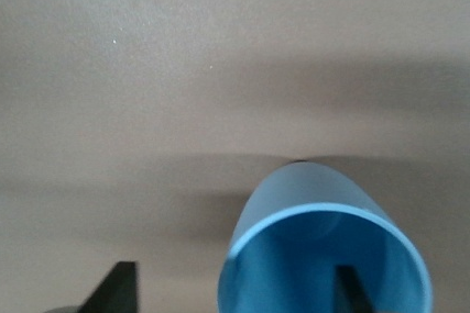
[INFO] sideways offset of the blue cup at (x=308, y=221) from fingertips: Right by 3.8cm
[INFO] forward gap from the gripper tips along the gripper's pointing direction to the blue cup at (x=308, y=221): 8.8cm
